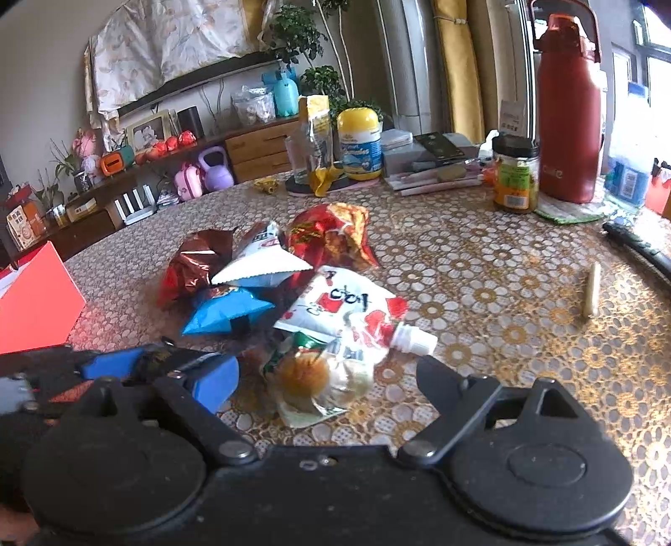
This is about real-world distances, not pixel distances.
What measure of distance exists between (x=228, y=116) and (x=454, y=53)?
4.222 ft

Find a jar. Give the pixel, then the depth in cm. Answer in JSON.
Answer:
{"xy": [516, 177], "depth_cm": 29.2}

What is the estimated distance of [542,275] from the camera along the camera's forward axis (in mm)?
231

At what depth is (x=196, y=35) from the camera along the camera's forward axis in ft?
3.727

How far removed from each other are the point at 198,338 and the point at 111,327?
13.4 cm

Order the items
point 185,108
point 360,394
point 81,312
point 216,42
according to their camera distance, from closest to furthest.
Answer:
point 360,394 → point 81,312 → point 216,42 → point 185,108

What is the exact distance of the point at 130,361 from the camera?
165 mm

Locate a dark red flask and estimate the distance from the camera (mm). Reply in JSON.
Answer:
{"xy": [566, 105], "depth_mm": 254}

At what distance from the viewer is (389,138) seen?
43.9cm

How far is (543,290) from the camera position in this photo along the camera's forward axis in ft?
0.713

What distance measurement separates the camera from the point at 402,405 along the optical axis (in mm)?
171

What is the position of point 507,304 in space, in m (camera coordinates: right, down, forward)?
(0.138, 0.015, 0.215)

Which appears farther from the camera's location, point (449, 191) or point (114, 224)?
point (114, 224)

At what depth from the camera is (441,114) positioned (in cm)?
132.2

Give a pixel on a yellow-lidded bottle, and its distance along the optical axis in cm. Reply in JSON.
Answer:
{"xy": [361, 143], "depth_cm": 41.2}

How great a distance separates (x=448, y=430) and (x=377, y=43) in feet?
5.936

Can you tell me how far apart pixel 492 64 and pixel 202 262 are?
58.38 inches

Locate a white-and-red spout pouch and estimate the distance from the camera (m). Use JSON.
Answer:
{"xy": [344, 307], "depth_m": 0.207}

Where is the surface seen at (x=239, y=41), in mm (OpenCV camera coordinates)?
(-482, -1301, 1239)

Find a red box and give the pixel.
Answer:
(34, 303)

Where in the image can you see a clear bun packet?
[310, 378]

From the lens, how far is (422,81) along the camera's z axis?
1.235 m

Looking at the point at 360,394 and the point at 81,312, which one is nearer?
the point at 360,394
